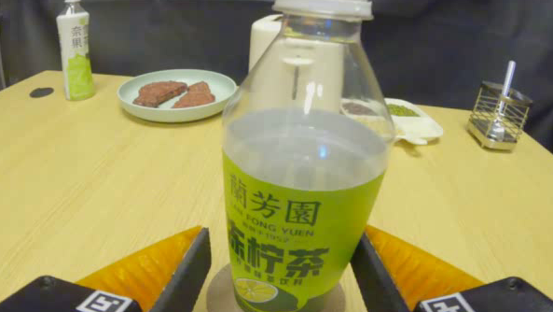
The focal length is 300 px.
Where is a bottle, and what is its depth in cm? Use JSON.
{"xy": [310, 129], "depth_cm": 9.3}
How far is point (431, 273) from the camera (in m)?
0.093
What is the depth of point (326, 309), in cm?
15.8
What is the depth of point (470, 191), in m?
0.325
